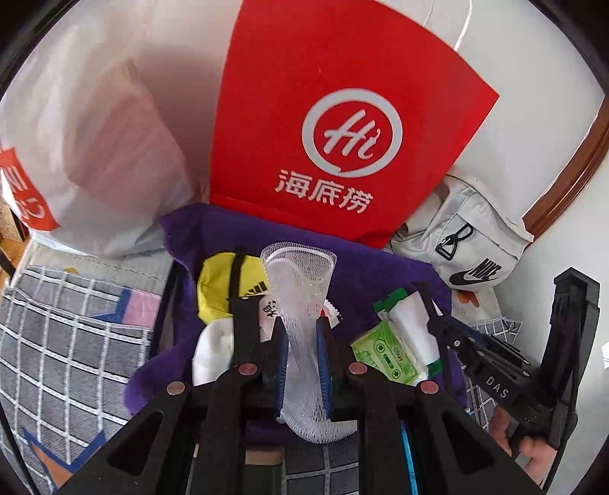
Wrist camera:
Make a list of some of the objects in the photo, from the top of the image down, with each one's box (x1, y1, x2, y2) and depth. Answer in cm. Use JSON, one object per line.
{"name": "red paper bag", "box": [210, 0, 498, 248], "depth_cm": 15.6}
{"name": "white nike bag", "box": [386, 167, 533, 291], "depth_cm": 27.2}
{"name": "purple cloth", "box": [125, 204, 467, 413], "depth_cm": 28.6}
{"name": "yellow adidas pouch", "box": [197, 252, 269, 324], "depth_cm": 19.0}
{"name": "green tissue packet", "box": [351, 321, 419, 384], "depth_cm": 21.2}

